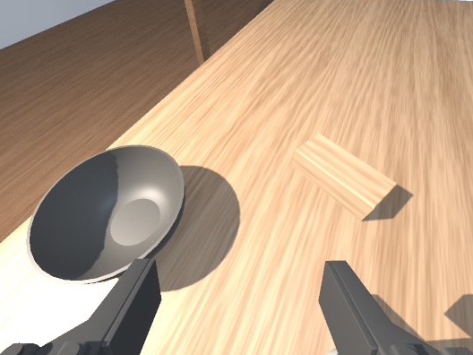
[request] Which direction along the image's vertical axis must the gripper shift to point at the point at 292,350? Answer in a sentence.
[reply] To line up on the point at 292,350, the camera view shows the gripper should go down.
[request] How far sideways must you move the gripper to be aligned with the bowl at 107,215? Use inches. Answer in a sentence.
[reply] The lateral offset of the bowl at 107,215 from the gripper fingertips is 6.9 in left.
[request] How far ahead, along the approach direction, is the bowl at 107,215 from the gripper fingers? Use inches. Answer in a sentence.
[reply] Along the gripper's pointing direction, the bowl at 107,215 lies ahead of the fingertips by 6.4 in.
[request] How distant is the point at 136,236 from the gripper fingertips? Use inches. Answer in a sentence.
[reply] Measured from the fingertips, the point at 136,236 is 8.1 in away.
